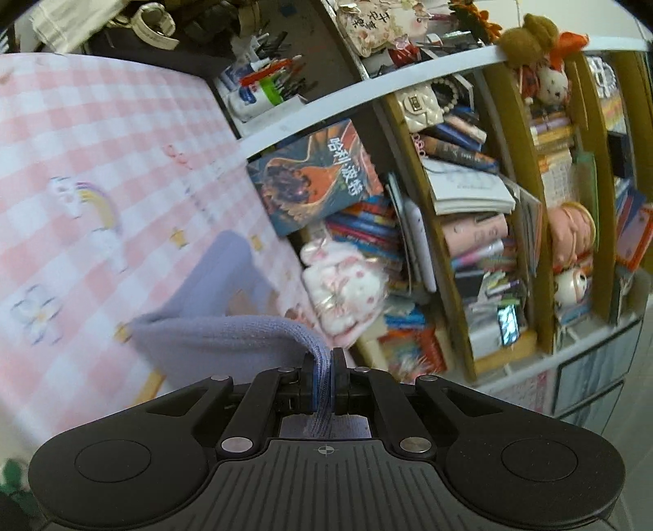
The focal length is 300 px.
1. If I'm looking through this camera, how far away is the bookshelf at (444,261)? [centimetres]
It's 67.8 centimetres away.
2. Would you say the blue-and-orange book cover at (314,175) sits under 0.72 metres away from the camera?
Yes
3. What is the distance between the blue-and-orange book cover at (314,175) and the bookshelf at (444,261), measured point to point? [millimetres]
I'd say 356 millimetres.
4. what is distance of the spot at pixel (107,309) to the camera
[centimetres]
It's 19.2 centimetres away.
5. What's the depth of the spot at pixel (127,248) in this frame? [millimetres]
It's roughly 231 millimetres from the lens.
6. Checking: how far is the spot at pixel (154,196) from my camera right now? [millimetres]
Looks like 284 millimetres.
